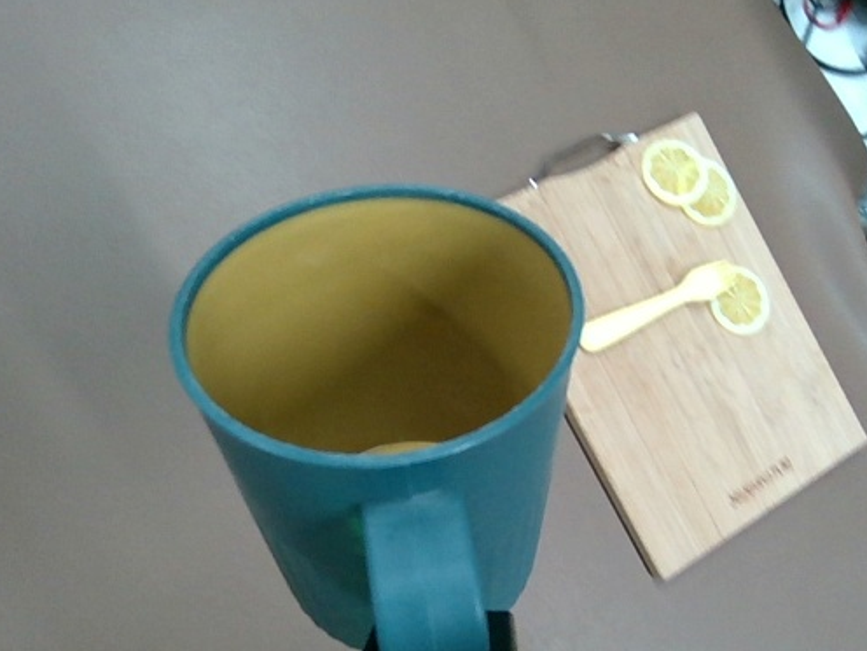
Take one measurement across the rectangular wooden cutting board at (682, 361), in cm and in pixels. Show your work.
Real span ≈ 32.6 cm
Opposite edges: (584, 169), (762, 516)
Span in the image = √((762 - 584)² + (516 - 169)²) = 390 px
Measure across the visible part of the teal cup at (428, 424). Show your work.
Real span ≈ 10.8 cm
Opposite edges: (309, 198), (518, 594)
Span in the image = √((518 - 309)² + (594 - 198)²) = 448 px
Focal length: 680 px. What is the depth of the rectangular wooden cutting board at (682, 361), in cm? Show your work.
Depth = focal length · real span / span in the image = 680 · 32.6 / 390 = 56.8 cm
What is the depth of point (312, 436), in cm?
19.6
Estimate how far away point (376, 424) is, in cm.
20.9
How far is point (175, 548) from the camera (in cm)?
46.6
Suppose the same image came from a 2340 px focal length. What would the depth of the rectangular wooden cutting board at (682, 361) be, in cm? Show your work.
Depth = focal length · real span / span in the image = 2340 · 32.6 / 390 = 195.6 cm
